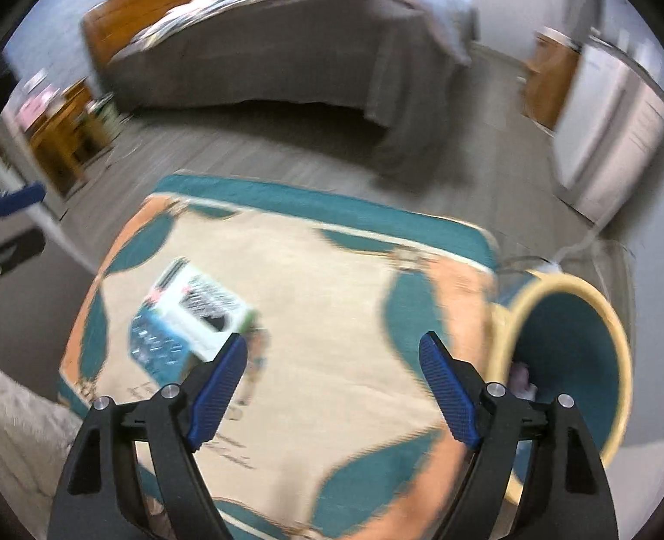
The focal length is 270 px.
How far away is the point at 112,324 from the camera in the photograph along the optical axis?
0.258 metres

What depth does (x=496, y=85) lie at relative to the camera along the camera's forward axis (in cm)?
114.3

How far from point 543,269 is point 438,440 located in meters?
0.502

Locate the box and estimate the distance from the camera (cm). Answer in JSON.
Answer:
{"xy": [203, 309], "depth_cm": 24.8}

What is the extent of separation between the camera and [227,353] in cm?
9.8

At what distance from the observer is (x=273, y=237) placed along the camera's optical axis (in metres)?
0.303

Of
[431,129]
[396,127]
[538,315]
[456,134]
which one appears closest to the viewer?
[538,315]

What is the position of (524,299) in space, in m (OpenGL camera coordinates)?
(0.186, -0.028, -0.208)

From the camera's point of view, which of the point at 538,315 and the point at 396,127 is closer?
the point at 538,315

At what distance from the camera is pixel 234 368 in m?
0.099

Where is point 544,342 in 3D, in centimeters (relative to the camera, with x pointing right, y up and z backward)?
(32.0, -10.9, -29.5)

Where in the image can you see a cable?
[587, 241]

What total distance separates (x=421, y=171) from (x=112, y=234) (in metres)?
1.004

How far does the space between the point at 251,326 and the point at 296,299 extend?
0.054 meters

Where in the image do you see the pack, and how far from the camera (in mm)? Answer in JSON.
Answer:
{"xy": [157, 344], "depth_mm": 230}

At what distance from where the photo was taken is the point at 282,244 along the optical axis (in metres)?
0.298

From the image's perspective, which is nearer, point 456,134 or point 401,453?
point 401,453

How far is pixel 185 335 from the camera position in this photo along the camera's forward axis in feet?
0.768

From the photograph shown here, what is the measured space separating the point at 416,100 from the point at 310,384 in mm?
628

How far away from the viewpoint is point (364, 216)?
29.8cm

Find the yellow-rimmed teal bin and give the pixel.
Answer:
(570, 363)
